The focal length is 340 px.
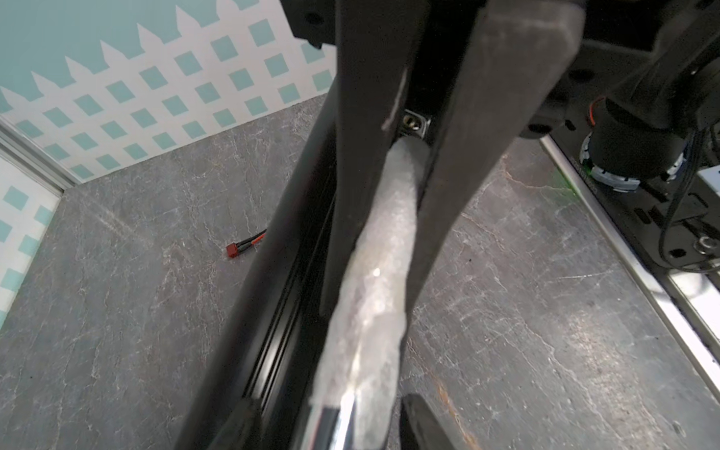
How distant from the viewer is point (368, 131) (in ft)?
0.269

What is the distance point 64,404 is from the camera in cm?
33.4

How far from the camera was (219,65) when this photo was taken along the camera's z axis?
50.7cm

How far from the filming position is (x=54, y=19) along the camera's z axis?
1.398ft

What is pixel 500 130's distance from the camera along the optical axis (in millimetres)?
82

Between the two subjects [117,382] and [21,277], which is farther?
[21,277]

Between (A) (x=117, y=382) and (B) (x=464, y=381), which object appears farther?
(A) (x=117, y=382)

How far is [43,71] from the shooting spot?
18.46 inches

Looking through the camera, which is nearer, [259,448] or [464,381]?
[259,448]

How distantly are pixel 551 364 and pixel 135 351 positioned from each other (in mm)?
390

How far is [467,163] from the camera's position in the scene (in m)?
0.084

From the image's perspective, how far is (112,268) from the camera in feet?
1.393

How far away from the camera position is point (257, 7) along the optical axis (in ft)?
1.512

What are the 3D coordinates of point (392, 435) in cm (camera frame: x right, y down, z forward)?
(2.2, 14.5, 25.6)

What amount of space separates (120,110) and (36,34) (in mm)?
130

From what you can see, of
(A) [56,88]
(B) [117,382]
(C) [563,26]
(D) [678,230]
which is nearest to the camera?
(C) [563,26]

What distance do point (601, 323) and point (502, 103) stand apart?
255mm

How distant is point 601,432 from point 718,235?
0.160 meters

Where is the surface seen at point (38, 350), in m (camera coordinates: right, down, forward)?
(-0.390, 0.143, 0.381)

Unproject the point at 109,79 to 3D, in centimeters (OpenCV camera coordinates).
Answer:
(-38.7, -21.0, 49.4)

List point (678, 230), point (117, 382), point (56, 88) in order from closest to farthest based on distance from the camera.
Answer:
point (678, 230)
point (117, 382)
point (56, 88)

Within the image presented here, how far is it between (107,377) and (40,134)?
1.485ft

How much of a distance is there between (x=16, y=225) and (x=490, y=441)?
0.720 metres
